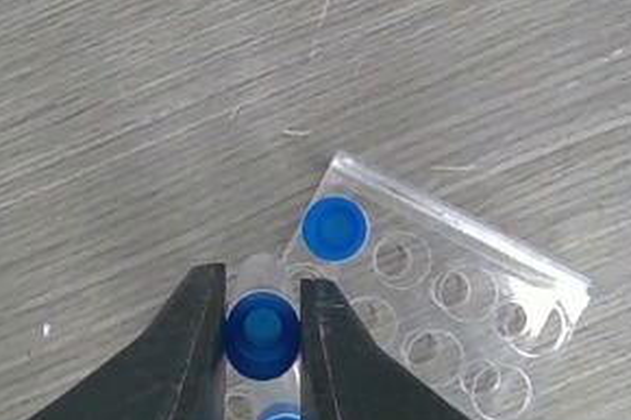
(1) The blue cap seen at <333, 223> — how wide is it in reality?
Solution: 1.3 centimetres wide.
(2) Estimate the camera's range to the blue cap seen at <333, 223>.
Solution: About 16.6 centimetres.
